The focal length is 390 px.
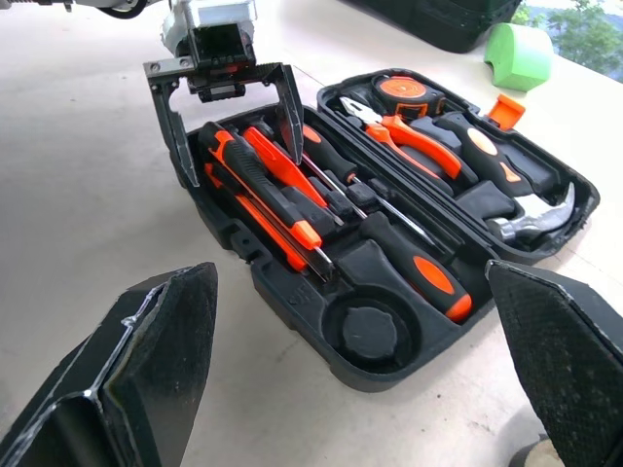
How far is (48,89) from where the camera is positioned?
37.0 cm

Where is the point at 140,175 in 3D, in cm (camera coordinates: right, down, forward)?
(-13.1, -4.7, 30.4)

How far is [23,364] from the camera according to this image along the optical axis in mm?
210

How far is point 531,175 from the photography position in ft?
1.041

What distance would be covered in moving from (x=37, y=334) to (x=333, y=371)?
172 millimetres

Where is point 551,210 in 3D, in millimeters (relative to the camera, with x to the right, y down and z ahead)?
(191, -19, 294)

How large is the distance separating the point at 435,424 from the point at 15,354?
23.5 centimetres

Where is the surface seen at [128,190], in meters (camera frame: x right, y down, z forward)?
(-0.136, -0.035, 0.293)

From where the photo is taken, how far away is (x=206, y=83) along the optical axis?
253mm

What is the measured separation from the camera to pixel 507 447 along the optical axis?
0.654 ft

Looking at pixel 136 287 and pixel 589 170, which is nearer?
pixel 136 287

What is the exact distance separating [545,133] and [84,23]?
54.4 centimetres

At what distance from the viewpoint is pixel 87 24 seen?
1.513 ft

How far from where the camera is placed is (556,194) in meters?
0.324

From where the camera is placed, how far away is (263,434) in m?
0.196

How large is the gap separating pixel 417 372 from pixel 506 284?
14.7 cm

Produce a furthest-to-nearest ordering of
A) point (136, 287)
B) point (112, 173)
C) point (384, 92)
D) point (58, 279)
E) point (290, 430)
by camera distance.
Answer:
point (384, 92), point (112, 173), point (58, 279), point (290, 430), point (136, 287)

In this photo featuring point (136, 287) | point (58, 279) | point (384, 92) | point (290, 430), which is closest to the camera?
point (136, 287)

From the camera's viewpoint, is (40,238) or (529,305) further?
(40,238)

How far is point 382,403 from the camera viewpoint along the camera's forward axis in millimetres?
209

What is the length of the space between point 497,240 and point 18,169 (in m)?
0.366

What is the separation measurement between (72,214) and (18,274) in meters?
0.054

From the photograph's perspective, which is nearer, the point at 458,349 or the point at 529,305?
the point at 529,305
